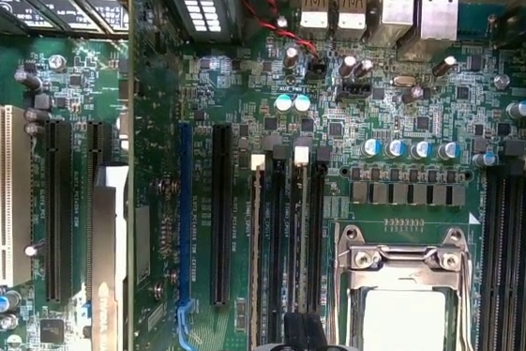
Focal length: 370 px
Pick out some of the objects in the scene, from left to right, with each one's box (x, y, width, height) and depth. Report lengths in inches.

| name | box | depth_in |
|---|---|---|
| silver capacitor | [14, 69, 28, 21] | 6.9 |
| silver capacitor | [23, 108, 29, 14] | 6.8 |
| black RAM slot | [44, 120, 29, 182] | 7.0 |
| black expansion slot | [85, 121, 28, 180] | 7.1 |
| black expansion slot | [210, 124, 23, 182] | 7.4 |
| black expansion slot | [267, 145, 19, 198] | 7.2 |
| silver capacitor | [283, 46, 17, 23] | 7.0 |
| black expansion slot | [307, 146, 23, 167] | 7.2 |
| silver capacitor | [338, 55, 19, 23] | 7.0 |
| silver capacitor | [353, 59, 21, 19] | 7.0 |
| silver capacitor | [400, 85, 24, 19] | 7.1 |
| silver capacitor | [410, 141, 21, 19] | 7.3 |
| silver capacitor | [432, 55, 26, 22] | 7.2 |
| silver capacitor | [437, 142, 23, 18] | 7.3 |
| silver capacitor | [473, 152, 24, 16] | 7.5 |

